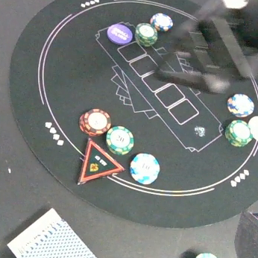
<question>Is the purple chip seen at 121,33 small enough across to fit a 0.7 in opening?</question>
<answer>No</answer>
<question>Which is nearer to the camera, would you say: the blue chip seen at 144,167 or the purple chip seen at 121,33?</question>
<answer>blue chip</answer>
<question>3 in: is the blue chip seen at 144,167 wider than that?</question>
<answer>No</answer>
<question>Say how far the green chip seen at 121,139 is from the maroon chip seen at 94,121. In inches, please.</question>
<answer>2</answer>
